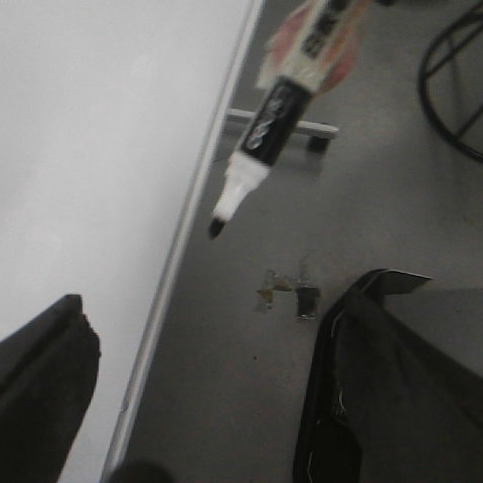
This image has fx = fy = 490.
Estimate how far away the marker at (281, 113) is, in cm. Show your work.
Physical size ≈ 1.4 cm
Opposite edges: (262, 103), (297, 122)
Apparent size = sqrt((297 - 262)^2 + (122 - 103)^2) = 40 px
Distance from the camera = focal length * physical size / apparent size = 490 * 1.4 / 40 = 17.1 cm
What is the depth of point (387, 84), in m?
1.322
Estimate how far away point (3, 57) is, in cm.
31.6
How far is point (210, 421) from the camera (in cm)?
103.7
